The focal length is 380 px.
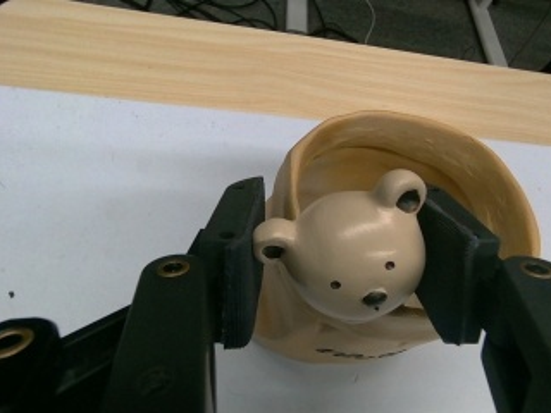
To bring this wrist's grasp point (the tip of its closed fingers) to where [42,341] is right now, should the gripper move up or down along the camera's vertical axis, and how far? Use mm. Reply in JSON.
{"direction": "down", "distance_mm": 18}

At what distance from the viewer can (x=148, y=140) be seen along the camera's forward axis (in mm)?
190

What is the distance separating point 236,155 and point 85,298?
0.092m

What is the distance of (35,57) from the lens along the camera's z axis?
9.02 inches

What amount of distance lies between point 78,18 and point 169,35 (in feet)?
0.184

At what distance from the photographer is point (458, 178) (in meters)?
0.112

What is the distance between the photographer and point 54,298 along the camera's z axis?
0.494ft

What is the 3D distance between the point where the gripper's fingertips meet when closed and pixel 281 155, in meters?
0.093

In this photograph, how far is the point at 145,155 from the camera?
0.186 meters

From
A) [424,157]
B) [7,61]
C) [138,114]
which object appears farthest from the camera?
[7,61]

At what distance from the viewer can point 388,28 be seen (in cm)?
126.2

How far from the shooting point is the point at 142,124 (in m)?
0.193

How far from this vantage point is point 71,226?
0.164m

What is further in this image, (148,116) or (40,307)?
(148,116)

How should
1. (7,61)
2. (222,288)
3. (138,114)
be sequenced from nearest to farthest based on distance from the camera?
(222,288) < (138,114) < (7,61)

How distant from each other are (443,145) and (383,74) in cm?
18.3

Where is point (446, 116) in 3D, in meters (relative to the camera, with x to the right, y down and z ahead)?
(0.124, -0.065, 0.260)

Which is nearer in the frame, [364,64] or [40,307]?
[40,307]

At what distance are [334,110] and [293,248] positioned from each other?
0.187 meters

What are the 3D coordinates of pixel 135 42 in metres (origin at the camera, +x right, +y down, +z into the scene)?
(-0.089, -0.105, 0.246)

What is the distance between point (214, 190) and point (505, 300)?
0.139 metres

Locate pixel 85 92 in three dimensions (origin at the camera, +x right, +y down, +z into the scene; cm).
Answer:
(-10.9, -6.6, 22.4)

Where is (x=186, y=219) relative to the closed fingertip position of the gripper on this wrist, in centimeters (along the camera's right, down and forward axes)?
(-5.9, 0.4, 6.3)

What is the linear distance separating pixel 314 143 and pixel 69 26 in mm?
222

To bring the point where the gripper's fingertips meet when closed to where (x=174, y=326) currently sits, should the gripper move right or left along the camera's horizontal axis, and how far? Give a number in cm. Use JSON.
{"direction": "left", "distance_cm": 3.4}

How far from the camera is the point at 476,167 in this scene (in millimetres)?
104

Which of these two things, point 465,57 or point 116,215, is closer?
point 116,215
